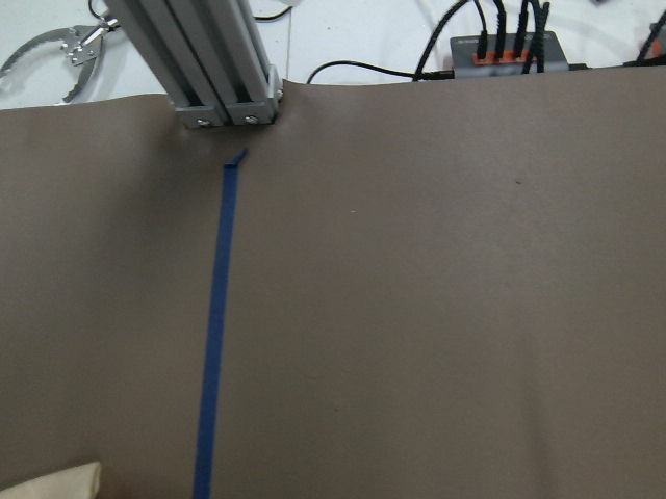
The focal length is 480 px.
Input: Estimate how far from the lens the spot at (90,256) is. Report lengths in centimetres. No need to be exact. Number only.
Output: 32
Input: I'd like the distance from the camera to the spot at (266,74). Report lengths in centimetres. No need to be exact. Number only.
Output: 31
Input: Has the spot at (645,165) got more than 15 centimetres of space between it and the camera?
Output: yes
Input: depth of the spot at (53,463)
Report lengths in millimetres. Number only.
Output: 280
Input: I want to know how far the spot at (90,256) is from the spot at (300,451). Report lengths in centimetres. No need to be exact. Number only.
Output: 19
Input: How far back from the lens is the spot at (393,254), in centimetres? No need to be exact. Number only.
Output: 30
